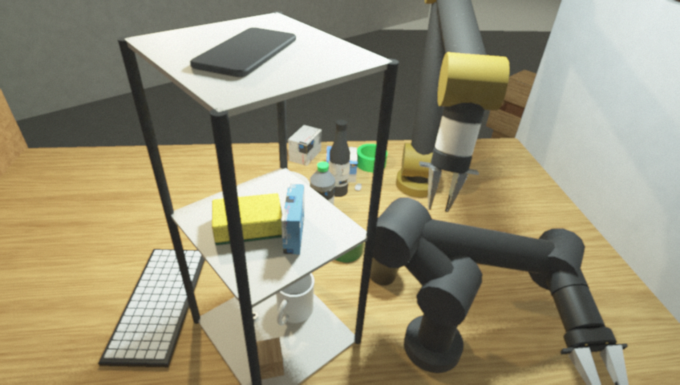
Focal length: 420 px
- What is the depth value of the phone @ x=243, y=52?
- It's about 49.4 centimeters away.
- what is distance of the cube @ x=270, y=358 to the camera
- Roughly 76.9 centimeters from the viewpoint.
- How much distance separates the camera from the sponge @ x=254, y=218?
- Around 65.1 centimeters.
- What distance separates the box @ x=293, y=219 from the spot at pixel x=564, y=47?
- roughly 112.9 centimeters
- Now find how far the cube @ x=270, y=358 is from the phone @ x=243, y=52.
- 53.9 centimeters
